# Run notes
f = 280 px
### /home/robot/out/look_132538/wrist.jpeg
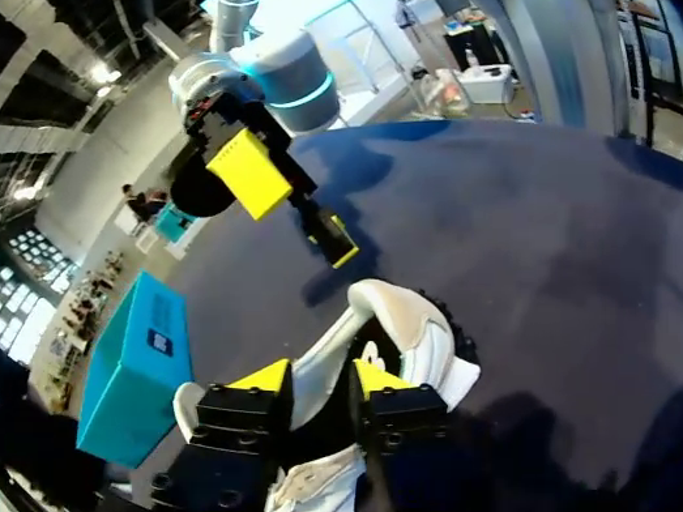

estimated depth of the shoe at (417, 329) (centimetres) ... 14.7
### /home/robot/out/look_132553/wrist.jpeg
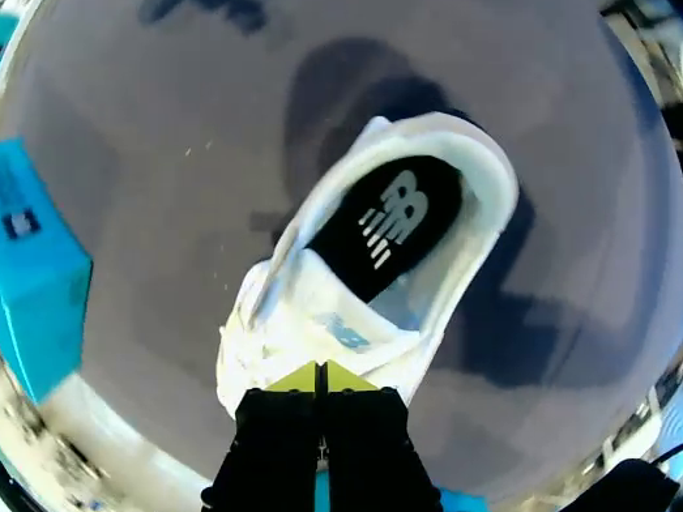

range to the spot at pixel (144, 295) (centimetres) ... 24.1
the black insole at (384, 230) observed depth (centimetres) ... 16.6
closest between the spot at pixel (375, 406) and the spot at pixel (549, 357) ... spot at pixel (375, 406)
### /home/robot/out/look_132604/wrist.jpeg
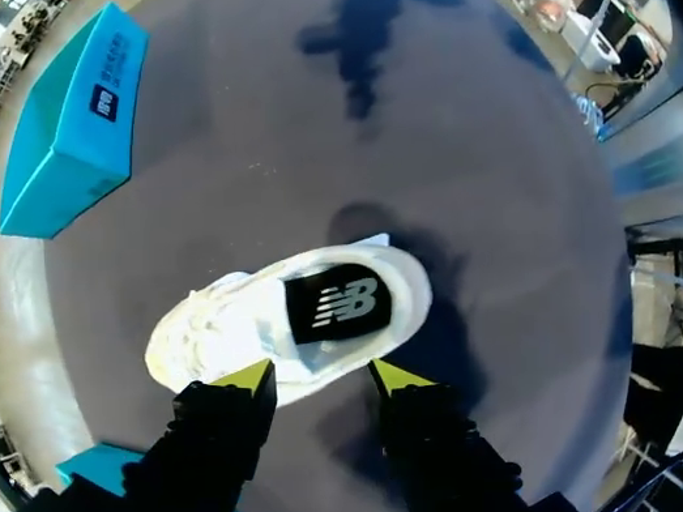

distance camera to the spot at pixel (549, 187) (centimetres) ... 24.6
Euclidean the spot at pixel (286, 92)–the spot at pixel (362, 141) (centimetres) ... 11.3
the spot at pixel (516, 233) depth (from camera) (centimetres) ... 24.8
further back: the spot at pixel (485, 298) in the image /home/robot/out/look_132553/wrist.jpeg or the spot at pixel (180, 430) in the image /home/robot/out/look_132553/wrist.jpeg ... spot at pixel (180, 430) in the image /home/robot/out/look_132553/wrist.jpeg
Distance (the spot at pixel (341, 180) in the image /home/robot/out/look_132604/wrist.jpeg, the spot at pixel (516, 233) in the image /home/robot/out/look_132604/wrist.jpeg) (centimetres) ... 19.2
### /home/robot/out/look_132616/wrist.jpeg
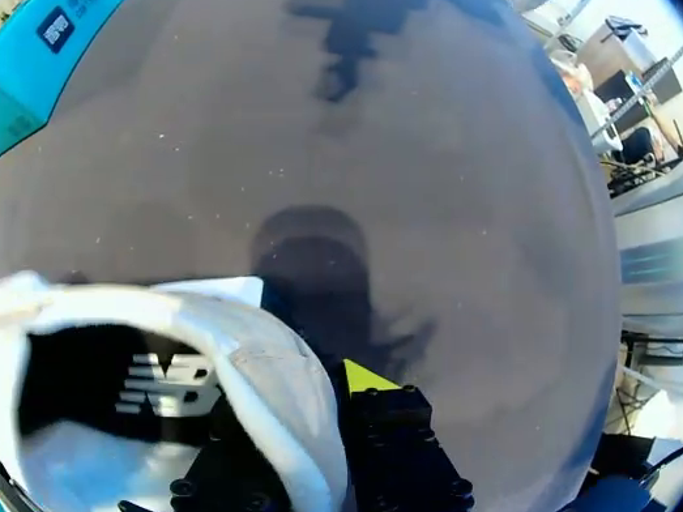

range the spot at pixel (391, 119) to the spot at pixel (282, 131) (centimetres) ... 7.6
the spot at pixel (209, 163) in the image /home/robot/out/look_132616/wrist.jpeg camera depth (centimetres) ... 15.8
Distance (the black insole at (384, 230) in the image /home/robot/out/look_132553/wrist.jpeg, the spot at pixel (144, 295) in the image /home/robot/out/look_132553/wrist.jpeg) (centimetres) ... 25.6
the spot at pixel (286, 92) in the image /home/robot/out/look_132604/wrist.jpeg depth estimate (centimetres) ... 27.8
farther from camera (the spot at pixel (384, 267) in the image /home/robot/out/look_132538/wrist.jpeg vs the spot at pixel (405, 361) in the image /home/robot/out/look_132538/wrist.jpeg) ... spot at pixel (384, 267) in the image /home/robot/out/look_132538/wrist.jpeg
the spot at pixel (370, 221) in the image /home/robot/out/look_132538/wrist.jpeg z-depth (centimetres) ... 39.0
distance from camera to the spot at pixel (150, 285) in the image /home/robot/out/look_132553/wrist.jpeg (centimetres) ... 23.6
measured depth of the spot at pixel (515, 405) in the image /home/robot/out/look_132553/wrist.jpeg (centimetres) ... 25.0
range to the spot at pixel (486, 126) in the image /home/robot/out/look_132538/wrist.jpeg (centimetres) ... 36.4
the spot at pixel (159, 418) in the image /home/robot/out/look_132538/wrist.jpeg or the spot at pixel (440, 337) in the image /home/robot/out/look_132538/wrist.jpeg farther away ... spot at pixel (159, 418) in the image /home/robot/out/look_132538/wrist.jpeg
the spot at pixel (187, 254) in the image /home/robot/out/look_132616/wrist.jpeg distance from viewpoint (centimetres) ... 14.9
